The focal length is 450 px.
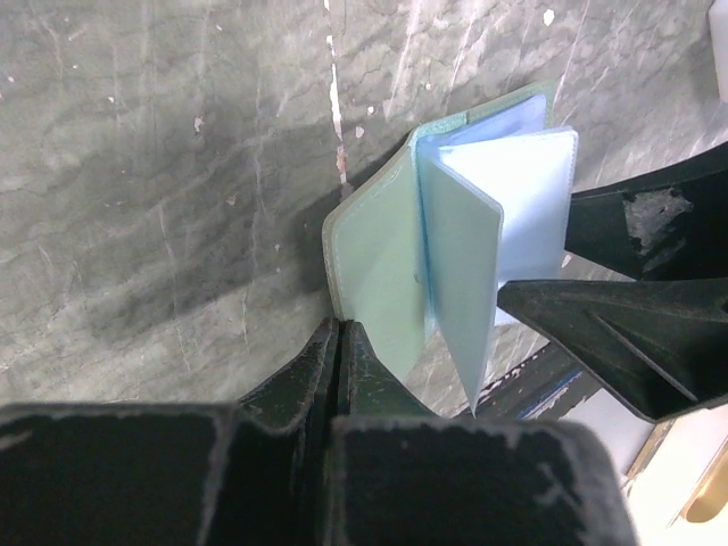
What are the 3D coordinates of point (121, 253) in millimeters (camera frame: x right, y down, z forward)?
(-72, -7, 132)

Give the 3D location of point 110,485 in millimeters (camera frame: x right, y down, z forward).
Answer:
(-19, 16, 34)

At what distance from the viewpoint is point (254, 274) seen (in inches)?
6.41

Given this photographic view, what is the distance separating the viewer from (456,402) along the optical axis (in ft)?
0.964

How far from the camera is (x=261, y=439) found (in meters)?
0.045

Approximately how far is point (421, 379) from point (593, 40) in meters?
0.201

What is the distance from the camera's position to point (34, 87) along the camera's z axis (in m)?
0.106

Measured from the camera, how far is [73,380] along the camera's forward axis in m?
0.139

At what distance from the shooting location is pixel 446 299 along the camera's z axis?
0.206m

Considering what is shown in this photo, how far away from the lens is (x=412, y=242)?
198 millimetres

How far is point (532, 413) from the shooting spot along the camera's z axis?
0.371 metres

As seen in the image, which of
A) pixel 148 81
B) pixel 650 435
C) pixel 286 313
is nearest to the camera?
pixel 148 81

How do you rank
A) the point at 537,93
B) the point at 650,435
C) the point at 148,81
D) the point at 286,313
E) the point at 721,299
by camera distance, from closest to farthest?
the point at 148,81 → the point at 721,299 → the point at 286,313 → the point at 537,93 → the point at 650,435

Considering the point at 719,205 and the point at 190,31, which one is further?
the point at 719,205

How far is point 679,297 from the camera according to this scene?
147 millimetres

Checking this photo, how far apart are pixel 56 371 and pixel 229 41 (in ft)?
0.366

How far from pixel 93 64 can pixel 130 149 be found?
0.022 m

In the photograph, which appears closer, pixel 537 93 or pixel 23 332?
pixel 23 332

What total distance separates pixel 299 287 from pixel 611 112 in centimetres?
21.9

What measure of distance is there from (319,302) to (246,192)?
0.058 meters

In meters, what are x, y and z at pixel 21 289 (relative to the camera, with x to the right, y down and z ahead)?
(-0.094, 0.004, 0.121)

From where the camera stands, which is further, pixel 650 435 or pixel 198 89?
pixel 650 435

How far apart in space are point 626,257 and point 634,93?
122mm
